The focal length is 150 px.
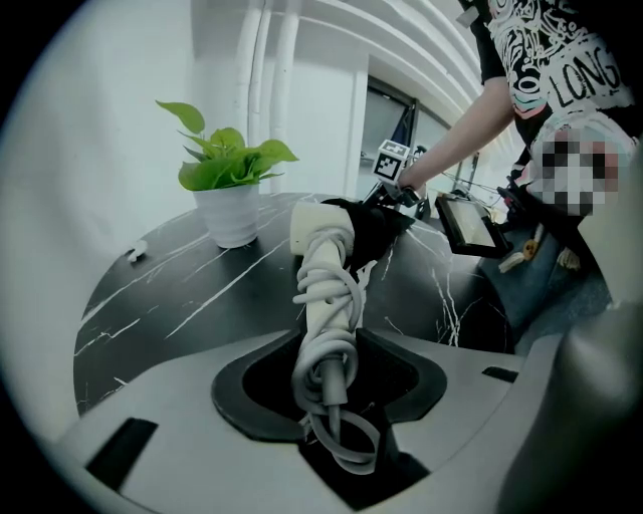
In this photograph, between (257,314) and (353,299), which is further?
(257,314)

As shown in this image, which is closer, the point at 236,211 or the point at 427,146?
the point at 236,211

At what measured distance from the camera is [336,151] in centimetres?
93.8

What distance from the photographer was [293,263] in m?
0.209

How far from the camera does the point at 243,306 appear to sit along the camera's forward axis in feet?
0.467

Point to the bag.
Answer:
(380, 226)

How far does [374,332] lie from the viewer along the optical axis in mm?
95

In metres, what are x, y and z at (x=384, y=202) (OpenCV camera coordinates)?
(0.164, -0.150, 0.383)

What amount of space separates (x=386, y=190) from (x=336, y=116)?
0.899 m

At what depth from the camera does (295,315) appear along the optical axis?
141mm

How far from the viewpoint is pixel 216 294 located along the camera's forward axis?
150mm

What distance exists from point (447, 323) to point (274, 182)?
2.823ft

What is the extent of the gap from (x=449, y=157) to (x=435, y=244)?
19.0 cm

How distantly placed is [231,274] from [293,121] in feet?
3.216

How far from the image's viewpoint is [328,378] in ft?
0.255

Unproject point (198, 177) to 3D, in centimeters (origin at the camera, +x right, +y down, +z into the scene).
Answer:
(-16.1, -10.4, 15.0)

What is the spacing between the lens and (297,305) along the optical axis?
0.151 m

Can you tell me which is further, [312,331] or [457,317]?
[457,317]

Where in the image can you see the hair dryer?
[325, 285]
